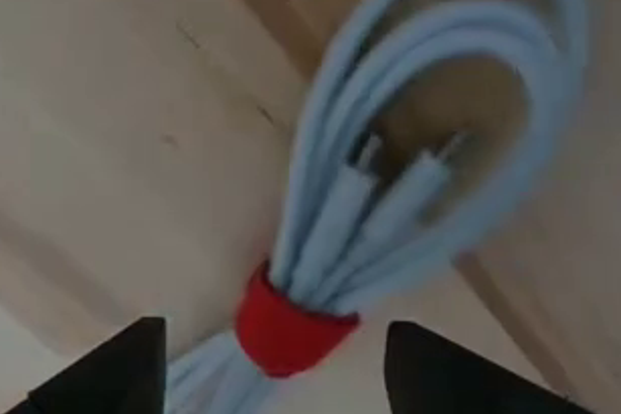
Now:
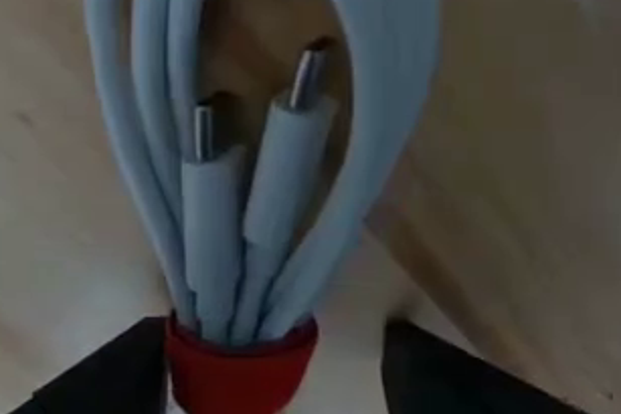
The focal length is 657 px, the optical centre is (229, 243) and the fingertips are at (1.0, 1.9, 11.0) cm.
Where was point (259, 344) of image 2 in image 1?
[323, 313]
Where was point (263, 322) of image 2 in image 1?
[336, 298]
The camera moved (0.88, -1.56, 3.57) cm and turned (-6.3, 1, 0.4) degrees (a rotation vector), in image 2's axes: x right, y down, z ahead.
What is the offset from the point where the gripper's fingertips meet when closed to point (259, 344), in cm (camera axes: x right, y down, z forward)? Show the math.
Same point in image 1: (323, 313)
Lens distortion: small
With the camera's turn undone = (323, 313) rotated by (6.3, -1, -0.4) degrees = (311, 240)
Disparity in y = 240 - 344 = -104 px
Pixels from centre = 240 - 243 = -3 px
Depth = (focal length × move down - pixels from centre × move ahead) / disparity = (657 × (-1.56) - (-3) × 3.57) / (-104) = (-1024.92 - (-10.71)) / (-104) = -1014.21 / (-104) = 9.8 cm
Right of the camera = (x - centre x) × depth / focal length = (259 - 229) × 9.8 / 657 = 0.4 cm
Down from the camera = (y - centre y) × depth / focal length = (344 - 243) × 9.8 / 657 = 1.5 cm
From the fingertips = (right, down, depth) - fingertips = (0.4, 1.5, 9.8) - (1.0, 1.9, 11.0) = (-0.6, -0.4, -1.2) cm
Between the fingers? yes
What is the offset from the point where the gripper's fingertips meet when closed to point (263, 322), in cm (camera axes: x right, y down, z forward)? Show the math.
Same point in image 1: (336, 298)
Lens distortion: small
With the camera's turn undone = (336, 298) rotated by (6.3, -1, -0.4) degrees = (324, 225)
Disparity in y = 225 - 322 = -97 px
Pixels from centre = 225 - 243 = -18 px
Depth = (focal length × move down - pixels from centre × move ahead) / disparity = (657 × (-1.56) - (-18) × 3.57) / (-97) = (-1024.92 - (-64.26)) / (-97) = -960.66 / (-97) = 9.9 cm
Right of the camera = (x - centre x) × depth / focal length = (263 - 229) × 9.9 / 657 = 0.5 cm
Down from the camera = (y - centre y) × depth / focal length = (322 - 243) × 9.9 / 657 = 1.2 cm
From the fingertips = (right, down, depth) - fingertips = (0.5, 1.2, 9.9) - (1.0, 1.9, 11.0) = (-0.5, -0.7, -1.1) cm
Between the fingers? maybe
